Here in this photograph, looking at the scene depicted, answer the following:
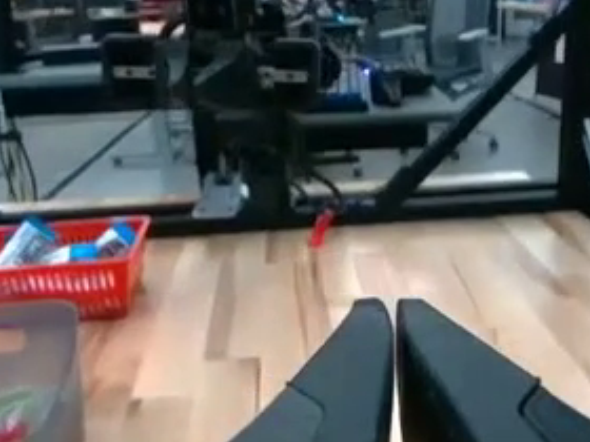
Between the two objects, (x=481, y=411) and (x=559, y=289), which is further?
(x=559, y=289)

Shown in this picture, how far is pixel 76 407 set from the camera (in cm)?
42.2

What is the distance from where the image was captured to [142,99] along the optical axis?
2.010 feet

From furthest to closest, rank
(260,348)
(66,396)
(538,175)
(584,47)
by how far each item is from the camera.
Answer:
1. (538,175)
2. (584,47)
3. (260,348)
4. (66,396)

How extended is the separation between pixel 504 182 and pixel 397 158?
0.913 feet

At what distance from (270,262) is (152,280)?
116 millimetres

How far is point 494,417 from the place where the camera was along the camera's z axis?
6.7 centimetres

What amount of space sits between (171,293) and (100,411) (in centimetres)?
18.5

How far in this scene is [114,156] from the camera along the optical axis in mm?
4573

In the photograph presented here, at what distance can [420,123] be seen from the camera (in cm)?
107.2

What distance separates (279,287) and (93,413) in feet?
0.715

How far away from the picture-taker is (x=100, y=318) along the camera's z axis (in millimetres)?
590

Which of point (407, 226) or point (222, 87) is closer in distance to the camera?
point (222, 87)

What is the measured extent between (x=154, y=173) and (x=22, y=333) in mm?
3846

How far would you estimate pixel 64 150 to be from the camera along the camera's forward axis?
15.192 feet

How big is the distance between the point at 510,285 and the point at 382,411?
56.3 cm

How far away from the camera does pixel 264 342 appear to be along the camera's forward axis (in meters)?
0.535

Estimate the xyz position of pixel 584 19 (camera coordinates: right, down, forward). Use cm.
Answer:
(31.1, -21.6, 71.0)

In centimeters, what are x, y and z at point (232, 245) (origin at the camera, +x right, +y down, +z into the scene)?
(-6.6, 2.6, 74.5)

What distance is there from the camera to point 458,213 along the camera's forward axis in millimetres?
779

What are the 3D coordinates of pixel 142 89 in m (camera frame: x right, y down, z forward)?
(-0.134, -0.117, 0.610)

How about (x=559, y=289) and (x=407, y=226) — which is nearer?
(x=559, y=289)

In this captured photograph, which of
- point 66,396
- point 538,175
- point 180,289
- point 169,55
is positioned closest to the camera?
point 66,396
